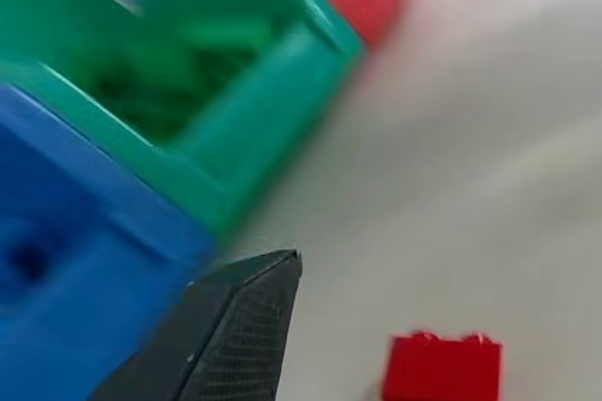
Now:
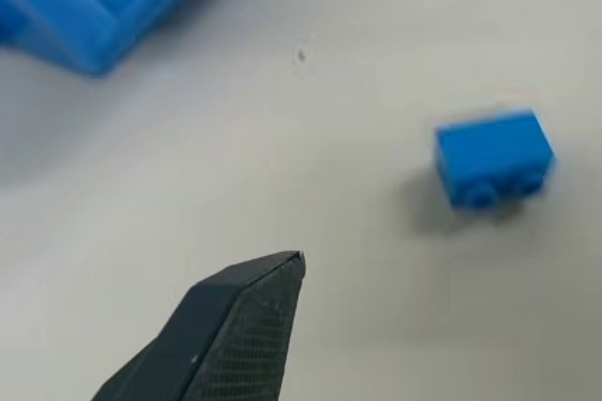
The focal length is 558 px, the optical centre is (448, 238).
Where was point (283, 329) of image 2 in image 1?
on the gripper
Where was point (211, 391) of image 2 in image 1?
on the gripper
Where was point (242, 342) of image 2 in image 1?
on the gripper
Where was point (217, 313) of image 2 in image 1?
on the gripper
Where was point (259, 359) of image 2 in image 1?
on the gripper
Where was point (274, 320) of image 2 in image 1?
on the gripper
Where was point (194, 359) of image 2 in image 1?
on the gripper
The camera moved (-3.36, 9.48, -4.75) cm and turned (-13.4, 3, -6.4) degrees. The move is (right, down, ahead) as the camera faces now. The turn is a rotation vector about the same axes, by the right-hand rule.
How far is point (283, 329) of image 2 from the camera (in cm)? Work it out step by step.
Match in image 1: it moves with the camera, so can't triangulate
Depth by eye ≈ 9.2 cm
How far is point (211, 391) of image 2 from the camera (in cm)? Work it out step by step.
Match in image 1: it moves with the camera, so can't triangulate
Depth by eye ≈ 6.3 cm
